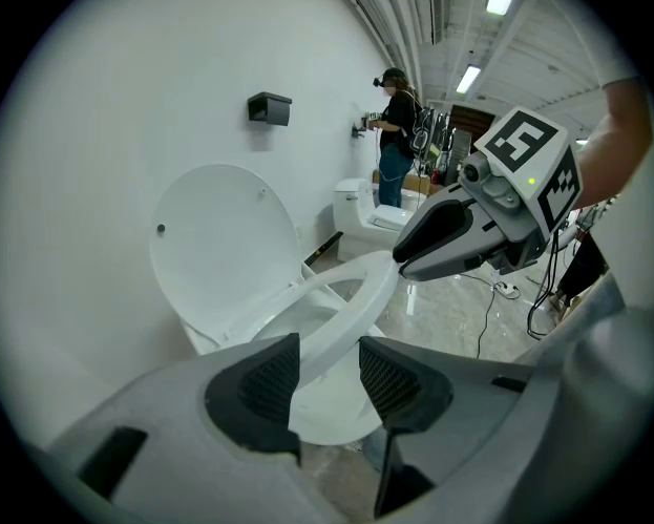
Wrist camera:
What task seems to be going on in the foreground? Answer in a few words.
Moving a toilet seat with grippers
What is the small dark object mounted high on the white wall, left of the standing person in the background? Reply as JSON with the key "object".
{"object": "toilet paper holder"}
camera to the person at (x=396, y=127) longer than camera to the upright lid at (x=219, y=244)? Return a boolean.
True
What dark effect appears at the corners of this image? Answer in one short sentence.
The corners are blacked out by a rounded vignette, as with a fisheye lens.
